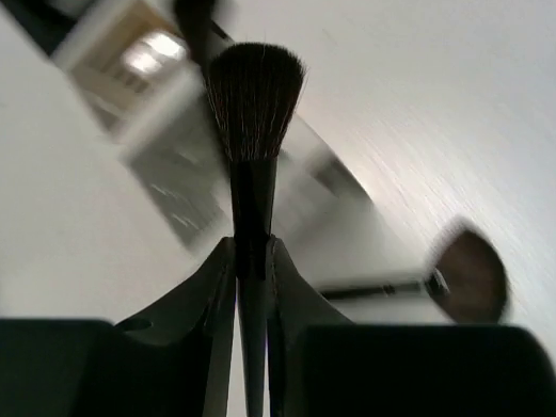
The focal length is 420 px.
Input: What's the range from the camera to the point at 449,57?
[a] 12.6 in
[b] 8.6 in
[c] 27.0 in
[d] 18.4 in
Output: a
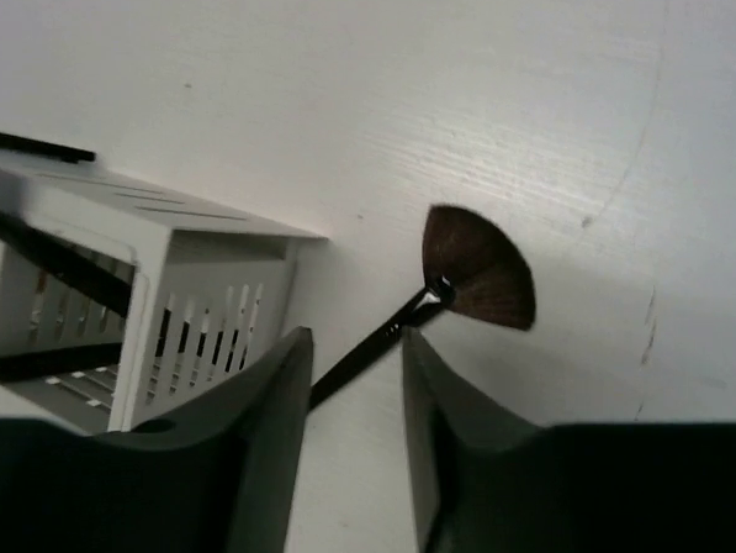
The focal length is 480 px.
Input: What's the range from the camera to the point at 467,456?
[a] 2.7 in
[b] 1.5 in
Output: a
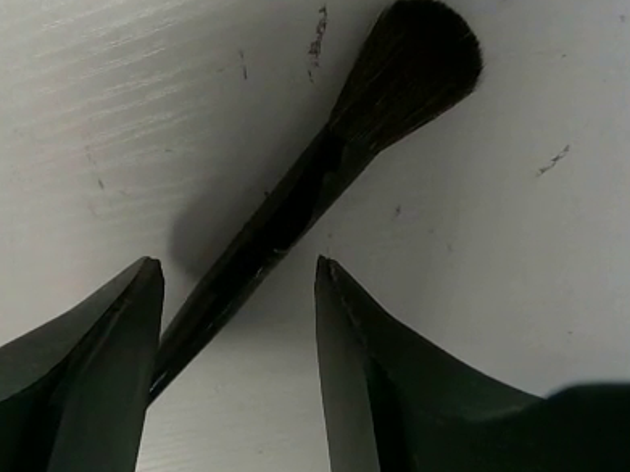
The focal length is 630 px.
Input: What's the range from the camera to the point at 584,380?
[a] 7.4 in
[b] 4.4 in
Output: a
